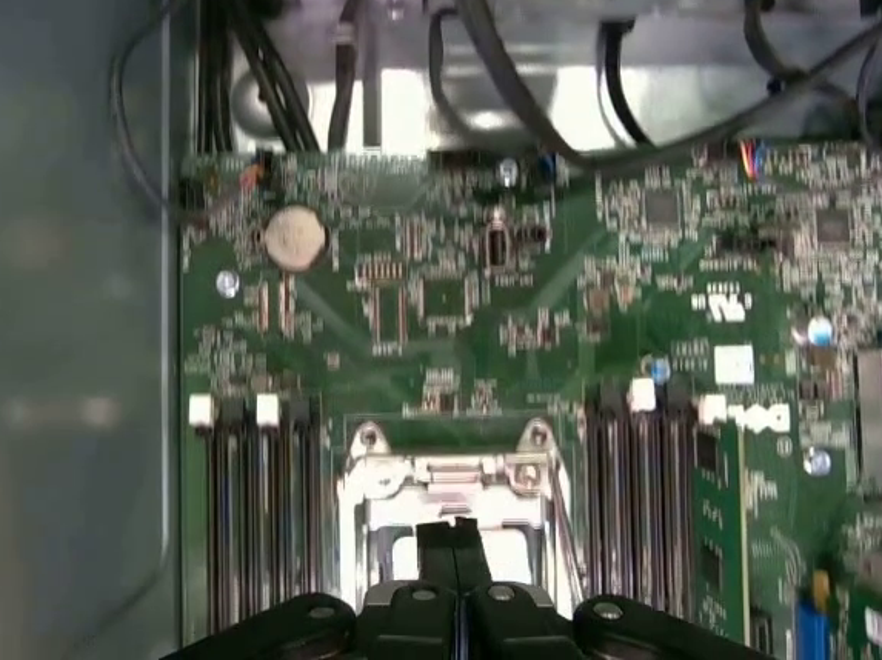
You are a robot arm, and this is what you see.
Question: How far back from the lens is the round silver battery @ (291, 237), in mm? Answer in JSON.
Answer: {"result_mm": 200}

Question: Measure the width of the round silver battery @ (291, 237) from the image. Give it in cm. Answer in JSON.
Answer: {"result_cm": 2.1}

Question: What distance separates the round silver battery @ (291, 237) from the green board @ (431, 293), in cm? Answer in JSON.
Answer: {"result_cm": 4.9}

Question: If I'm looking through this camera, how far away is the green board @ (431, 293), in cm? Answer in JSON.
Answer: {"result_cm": 20.4}

